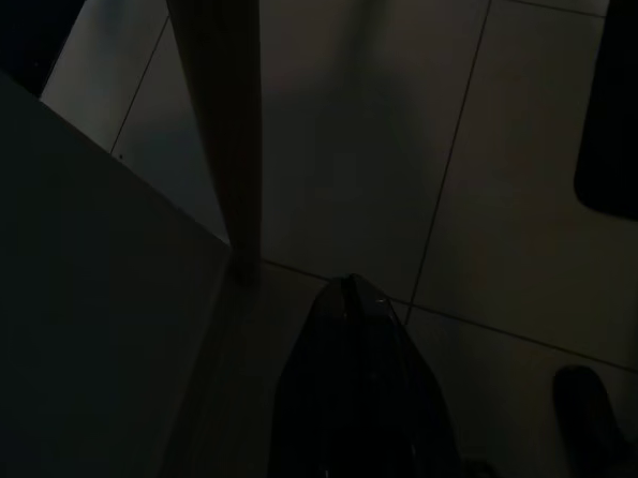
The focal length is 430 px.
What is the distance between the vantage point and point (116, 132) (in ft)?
2.65

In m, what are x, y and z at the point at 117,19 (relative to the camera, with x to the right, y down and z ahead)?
(-0.413, -0.449, 0.866)

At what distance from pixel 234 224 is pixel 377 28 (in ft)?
1.88

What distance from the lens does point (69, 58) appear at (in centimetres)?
85.6

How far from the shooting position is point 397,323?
0.08 metres

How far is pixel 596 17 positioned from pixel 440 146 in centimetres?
41.8

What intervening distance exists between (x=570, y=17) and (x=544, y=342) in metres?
0.63

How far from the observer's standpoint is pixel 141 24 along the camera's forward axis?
85.9cm

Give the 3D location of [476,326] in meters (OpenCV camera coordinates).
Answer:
(0.248, 0.138, 0.676)

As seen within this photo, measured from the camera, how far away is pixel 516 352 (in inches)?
25.99

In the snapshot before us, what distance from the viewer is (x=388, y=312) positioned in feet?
0.28

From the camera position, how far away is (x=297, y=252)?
2.371 ft

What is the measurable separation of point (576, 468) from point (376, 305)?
714 mm

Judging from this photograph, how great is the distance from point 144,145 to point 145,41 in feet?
0.74

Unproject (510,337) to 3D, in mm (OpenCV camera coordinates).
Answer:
(299, 153, 667)

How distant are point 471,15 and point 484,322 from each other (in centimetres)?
58.8

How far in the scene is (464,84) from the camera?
792 mm

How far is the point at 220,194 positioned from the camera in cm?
41.9

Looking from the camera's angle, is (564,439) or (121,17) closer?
(564,439)
